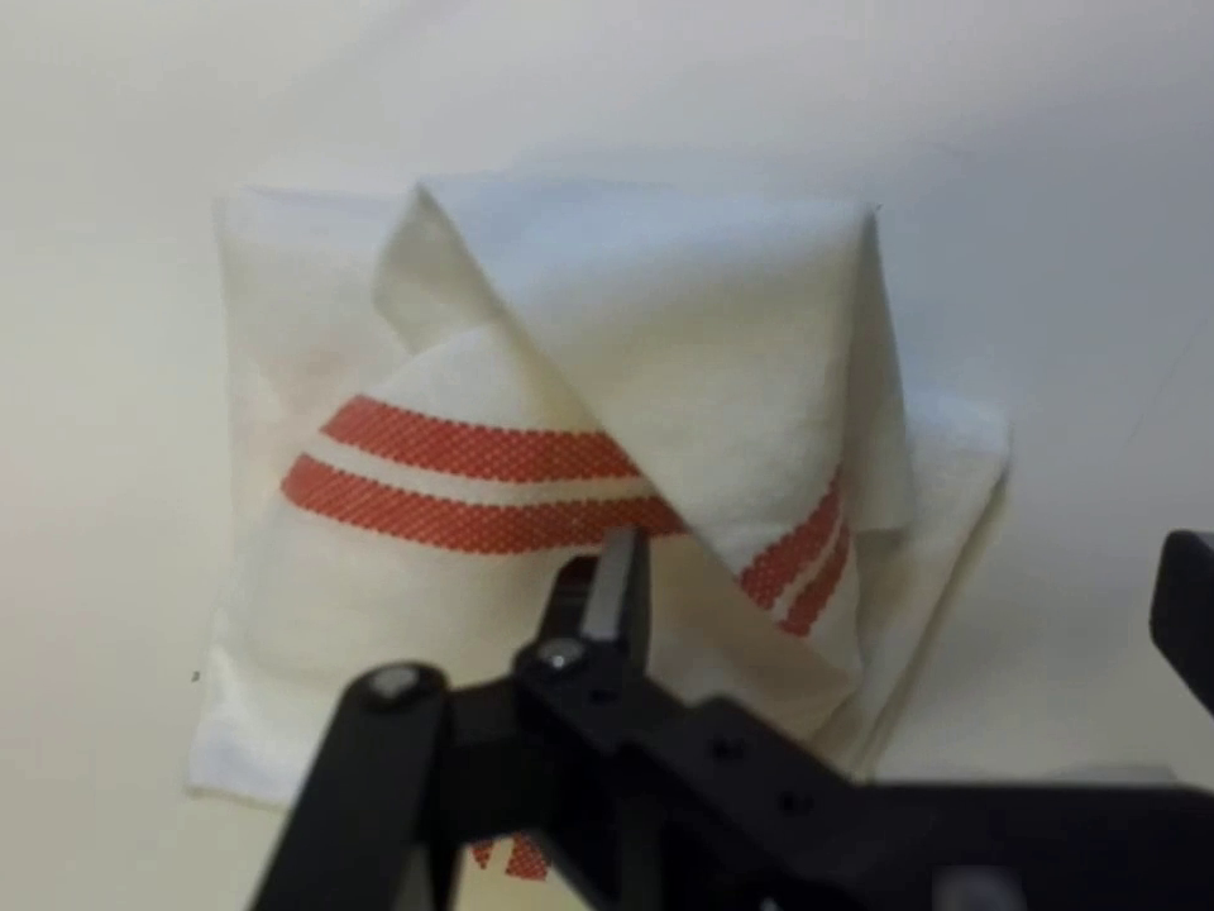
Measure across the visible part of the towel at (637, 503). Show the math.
Actual size ≈ 17.2 cm
Edge pixels: (236, 482), (978, 522)
Apparent size = √((978 - 236)² + (522 - 482)²) = 743 px
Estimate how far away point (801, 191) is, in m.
0.20
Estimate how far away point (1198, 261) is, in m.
0.20
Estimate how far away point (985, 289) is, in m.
0.21
